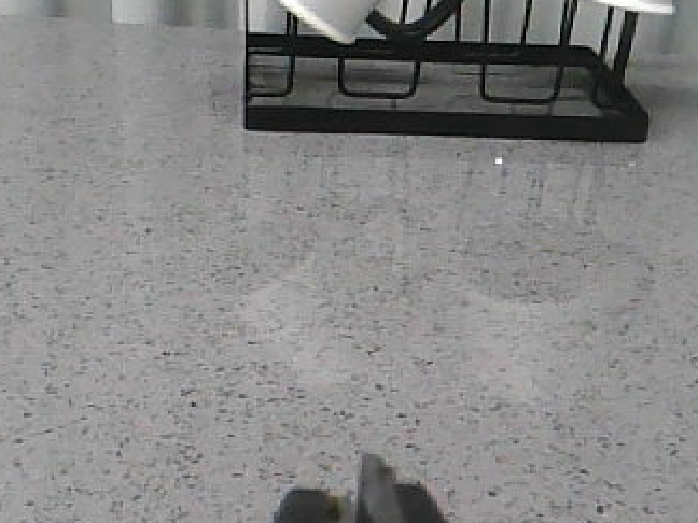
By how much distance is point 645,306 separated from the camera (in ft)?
1.426

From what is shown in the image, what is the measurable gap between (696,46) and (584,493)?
1.710 feet

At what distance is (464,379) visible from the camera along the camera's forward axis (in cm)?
37.9

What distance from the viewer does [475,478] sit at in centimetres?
33.1

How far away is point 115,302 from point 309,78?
27.8 centimetres

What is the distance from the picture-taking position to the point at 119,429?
0.342 metres

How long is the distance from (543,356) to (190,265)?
15.0 cm

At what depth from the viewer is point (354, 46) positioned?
679mm

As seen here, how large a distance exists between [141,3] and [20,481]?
1.571 feet

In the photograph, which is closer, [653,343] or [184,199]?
[653,343]

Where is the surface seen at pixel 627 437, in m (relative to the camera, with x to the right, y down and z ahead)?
(0.094, 0.060, 0.355)

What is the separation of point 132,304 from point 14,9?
15.61 inches

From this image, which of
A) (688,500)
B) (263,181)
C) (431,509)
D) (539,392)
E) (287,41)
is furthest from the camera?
(287,41)

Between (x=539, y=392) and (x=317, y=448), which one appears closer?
(x=317, y=448)

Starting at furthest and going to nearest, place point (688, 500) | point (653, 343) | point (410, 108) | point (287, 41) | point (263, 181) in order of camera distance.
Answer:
1. point (287, 41)
2. point (410, 108)
3. point (263, 181)
4. point (653, 343)
5. point (688, 500)

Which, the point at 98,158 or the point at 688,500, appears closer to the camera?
the point at 688,500

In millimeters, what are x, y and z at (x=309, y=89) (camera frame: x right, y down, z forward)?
(-24, -102, 634)

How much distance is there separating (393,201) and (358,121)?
87 mm

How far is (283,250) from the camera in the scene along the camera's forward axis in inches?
17.97

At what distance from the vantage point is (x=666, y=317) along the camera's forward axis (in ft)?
1.402

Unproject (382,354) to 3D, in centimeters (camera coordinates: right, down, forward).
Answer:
(1.2, 3.4, 39.0)

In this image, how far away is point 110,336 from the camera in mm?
390

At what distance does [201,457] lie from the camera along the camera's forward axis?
1.092 feet
